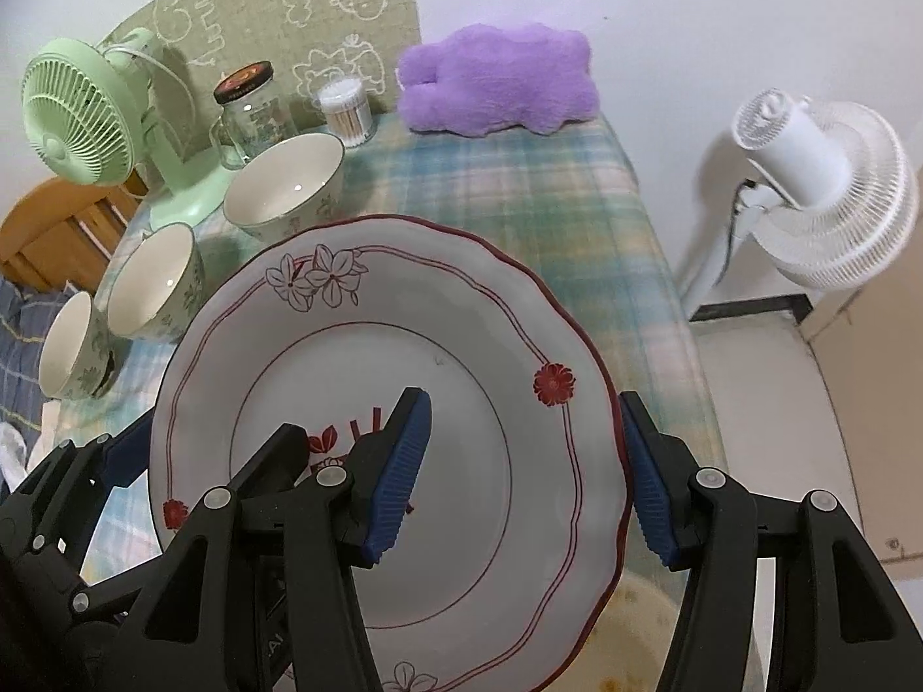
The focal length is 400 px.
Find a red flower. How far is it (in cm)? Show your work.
Pixel: (553, 381)
Endpoints: (554, 363), (554, 404)
Size in pixels = 404 − 363 = 41 px
True size ≈ 1.1 cm
Depth = focal length × true size / size in pixels = 400 × 1.1 / 41 = 10.7 cm
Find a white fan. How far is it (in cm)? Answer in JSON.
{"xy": [837, 210], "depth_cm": 38.5}
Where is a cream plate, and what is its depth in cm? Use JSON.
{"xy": [503, 567], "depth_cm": 10.1}
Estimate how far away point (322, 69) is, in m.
0.411
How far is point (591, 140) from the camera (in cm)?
42.4
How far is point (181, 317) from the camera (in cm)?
25.5
